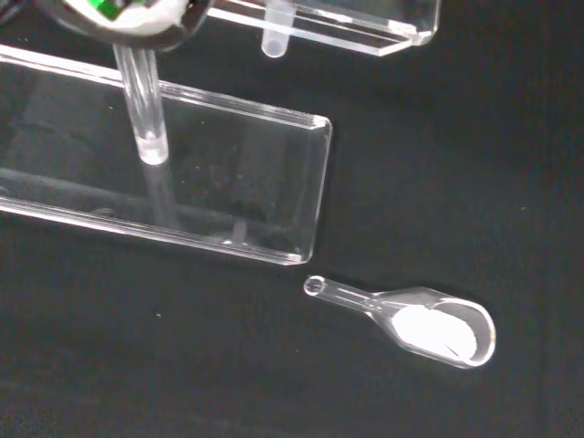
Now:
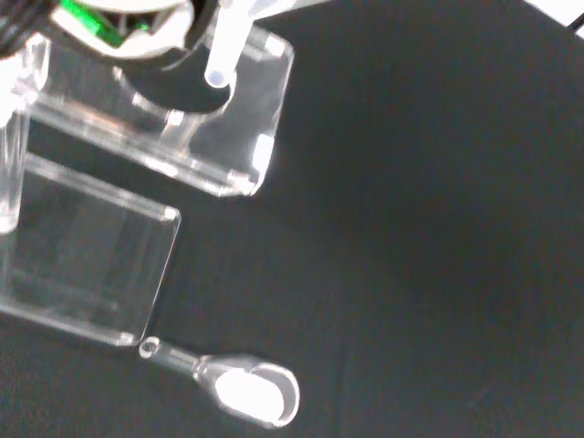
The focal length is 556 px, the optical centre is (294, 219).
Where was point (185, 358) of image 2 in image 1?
[355, 295]
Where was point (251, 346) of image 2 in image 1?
[429, 280]
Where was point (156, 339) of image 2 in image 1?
[320, 277]
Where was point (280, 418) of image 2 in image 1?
[474, 357]
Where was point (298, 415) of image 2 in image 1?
[496, 354]
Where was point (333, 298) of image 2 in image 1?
[525, 217]
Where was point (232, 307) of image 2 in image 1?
[401, 237]
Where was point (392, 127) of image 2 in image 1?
out of view
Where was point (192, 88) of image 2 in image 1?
out of view
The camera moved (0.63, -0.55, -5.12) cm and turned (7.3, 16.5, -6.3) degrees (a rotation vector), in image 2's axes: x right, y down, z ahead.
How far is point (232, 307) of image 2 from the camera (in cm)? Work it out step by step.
In image 1: (401, 237)
Lens distortion: small
With the camera's turn undone = (401, 237) rotated by (-7.3, -16.5, 6.3) degrees = (233, 311)
Shift in y = 311 - 307 = 4 px, too small to triangulate
Depth by eye ≈ 38.4 cm
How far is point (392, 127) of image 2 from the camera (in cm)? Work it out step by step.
In image 1: out of view, so can't triangulate
Depth by eye ≈ 54.0 cm
